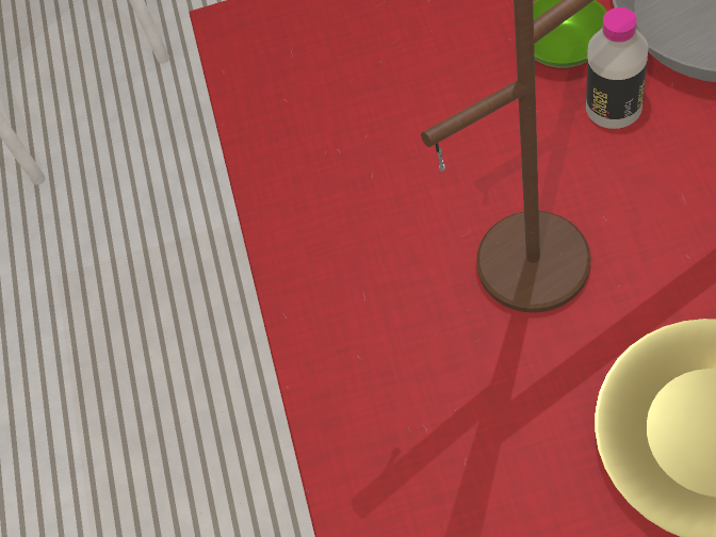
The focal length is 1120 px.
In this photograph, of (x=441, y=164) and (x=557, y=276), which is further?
(x=557, y=276)

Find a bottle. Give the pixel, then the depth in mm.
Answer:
(616,70), 1025 mm

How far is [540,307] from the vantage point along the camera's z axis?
100.1cm

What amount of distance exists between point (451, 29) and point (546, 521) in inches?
21.43

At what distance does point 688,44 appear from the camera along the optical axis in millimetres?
1132

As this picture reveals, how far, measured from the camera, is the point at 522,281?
39.93 inches

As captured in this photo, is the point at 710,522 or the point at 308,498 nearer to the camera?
the point at 710,522

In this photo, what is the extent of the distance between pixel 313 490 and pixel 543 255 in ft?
0.98

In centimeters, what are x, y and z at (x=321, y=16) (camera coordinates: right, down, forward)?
(-4.0, -27.7, 123.3)

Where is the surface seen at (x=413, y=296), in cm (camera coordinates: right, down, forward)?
(5.2, 2.6, 104.0)

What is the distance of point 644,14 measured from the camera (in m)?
1.16

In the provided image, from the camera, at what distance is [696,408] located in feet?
3.08

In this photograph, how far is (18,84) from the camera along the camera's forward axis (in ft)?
8.15

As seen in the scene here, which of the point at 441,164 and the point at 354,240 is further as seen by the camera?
the point at 354,240

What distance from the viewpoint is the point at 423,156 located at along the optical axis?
111.8 cm

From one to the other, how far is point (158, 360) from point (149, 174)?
429 mm

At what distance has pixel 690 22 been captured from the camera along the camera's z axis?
45.10 inches

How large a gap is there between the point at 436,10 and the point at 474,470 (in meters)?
0.52
